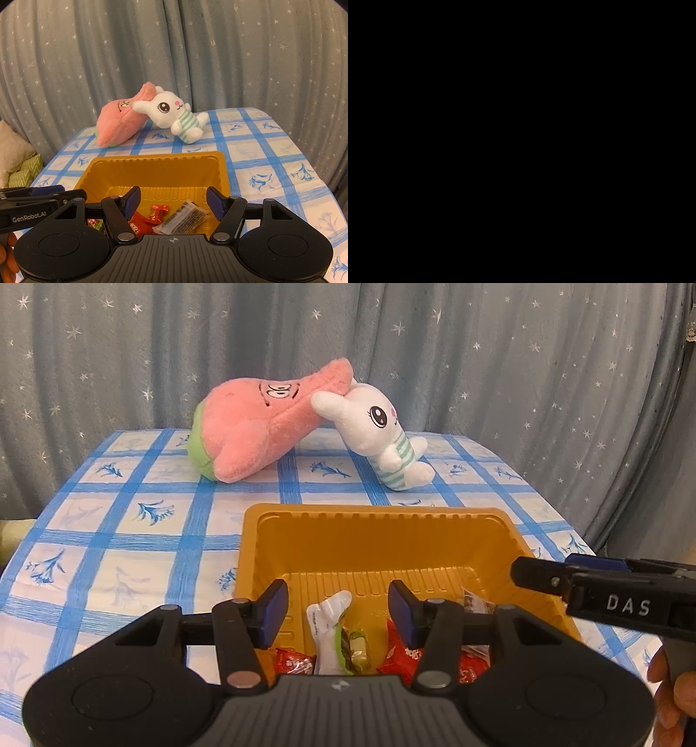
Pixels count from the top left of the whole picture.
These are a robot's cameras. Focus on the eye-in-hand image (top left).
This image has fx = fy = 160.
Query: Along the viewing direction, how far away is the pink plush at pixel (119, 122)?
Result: Its depth is about 42.9 cm.
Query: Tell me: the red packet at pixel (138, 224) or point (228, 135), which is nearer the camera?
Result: The red packet at pixel (138, 224), it seems.
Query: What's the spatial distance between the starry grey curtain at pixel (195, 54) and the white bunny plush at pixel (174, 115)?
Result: Best guess: 31.5 cm.
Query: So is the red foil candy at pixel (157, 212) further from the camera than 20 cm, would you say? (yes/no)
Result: yes
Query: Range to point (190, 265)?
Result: Close to 4.2 cm.
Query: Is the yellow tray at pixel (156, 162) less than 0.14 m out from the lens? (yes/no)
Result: no
